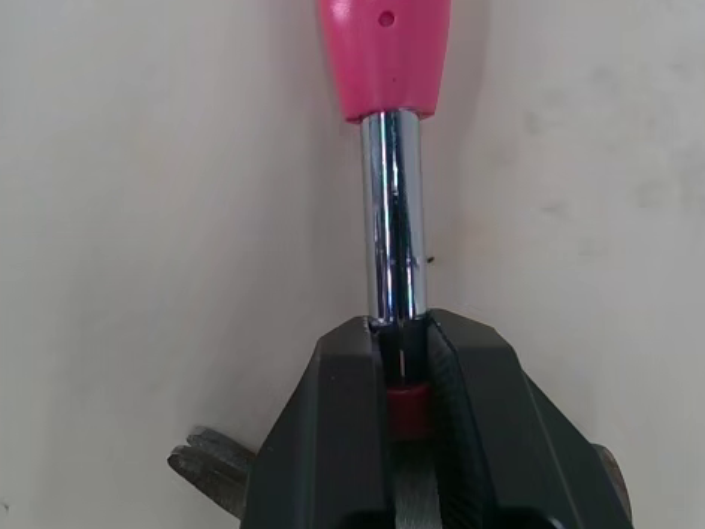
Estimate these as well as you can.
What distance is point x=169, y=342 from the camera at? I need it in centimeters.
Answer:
9.8 centimeters
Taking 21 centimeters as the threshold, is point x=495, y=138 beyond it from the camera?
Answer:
no
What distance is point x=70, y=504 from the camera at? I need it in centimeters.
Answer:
9.7 centimeters
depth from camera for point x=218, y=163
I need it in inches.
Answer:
3.9 inches
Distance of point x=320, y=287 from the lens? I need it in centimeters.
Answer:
9.9 centimeters
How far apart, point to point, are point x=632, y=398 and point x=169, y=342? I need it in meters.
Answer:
0.079 meters
